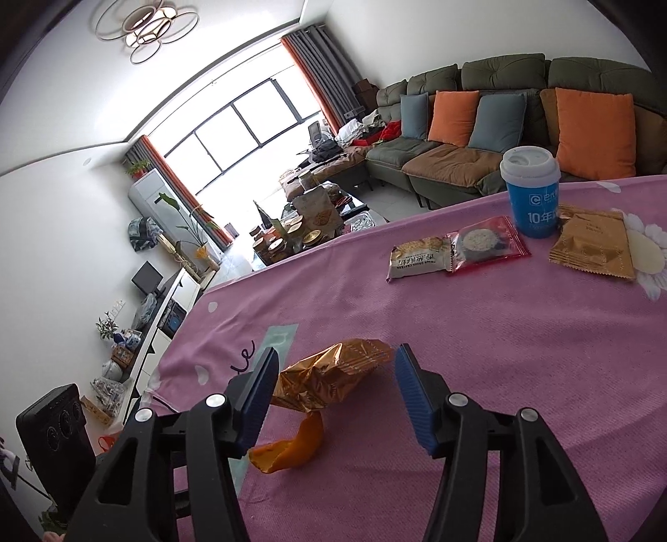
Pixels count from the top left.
The gold wrapper at (329, 377) lies at roughly 0.134 metres from the camera.
Of the surface at (146, 208) and the surface at (314, 220), the lower depth value goes to the surface at (314, 220).
Of the surface at (447, 179) and the surface at (400, 324), the one in front from the camera's view is the surface at (400, 324).
The surface at (360, 92) lies at roughly 2.359 metres from the camera.
In camera coordinates, the surface at (237, 174) has a depth of 3.947 metres.
The camera is separated from the surface at (360, 350) by 0.141 metres.
